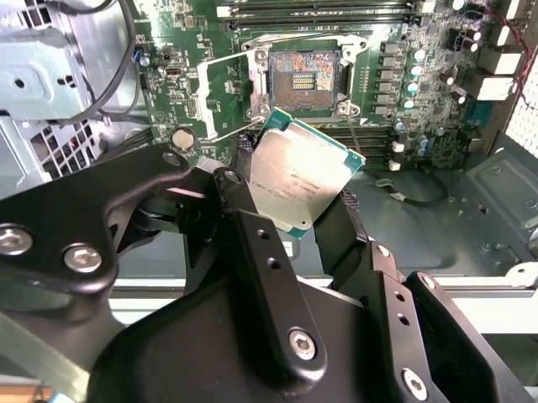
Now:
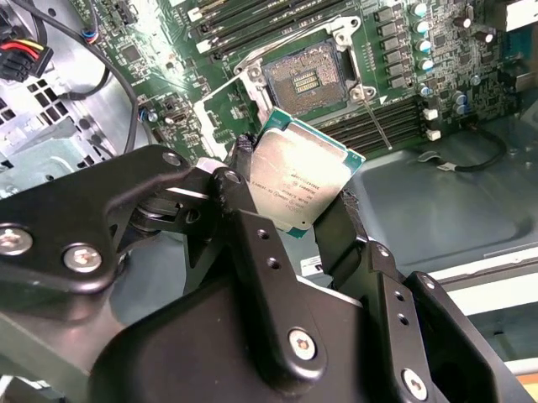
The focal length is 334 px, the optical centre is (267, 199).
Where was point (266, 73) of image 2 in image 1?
[270, 59]
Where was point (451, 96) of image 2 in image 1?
[417, 138]
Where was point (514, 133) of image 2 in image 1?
[456, 184]
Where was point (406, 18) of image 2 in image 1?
[405, 57]
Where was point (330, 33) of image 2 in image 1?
[340, 45]
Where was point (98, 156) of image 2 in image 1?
[82, 80]
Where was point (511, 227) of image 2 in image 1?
[438, 259]
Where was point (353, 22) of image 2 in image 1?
[362, 43]
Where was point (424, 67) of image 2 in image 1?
[405, 105]
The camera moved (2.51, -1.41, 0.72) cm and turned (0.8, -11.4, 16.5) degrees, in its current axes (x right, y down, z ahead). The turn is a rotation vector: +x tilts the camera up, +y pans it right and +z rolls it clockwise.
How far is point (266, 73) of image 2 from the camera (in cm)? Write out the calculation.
In image 1: (270, 59)
Lens distortion: small
With the camera's turn undone = (270, 59) rotated by (-0.8, 11.4, -16.5) degrees = (296, 58)
Parallax in x = 296 − 266 = 30 px
Pixels from centre = 296 − 267 = 29 px
Depth = (focal length × move right − pixels from centre × move ahead) ÷ parallax = (334 × 2.51 − 29 × 0.72) ÷ 30 = (838.34 − 20.88) ÷ 30 = 817.46 ÷ 30 = 27.2 cm
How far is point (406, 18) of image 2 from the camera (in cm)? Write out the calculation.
In image 1: (405, 57)
Lens distortion: small
With the camera's turn undone = (405, 57) rotated by (-0.8, 11.4, -16.5) degrees = (436, 3)
Parallax in x = 436 − 406 = 30 px
Pixels from centre = 436 − 267 = 169 px
Depth = (focal length × move right − pixels from centre × move ahead) ÷ parallax = (334 × 2.51 − 169 × 0.72) ÷ 30 = (838.34 − 121.68) ÷ 30 = 716.66 ÷ 30 = 23.9 cm
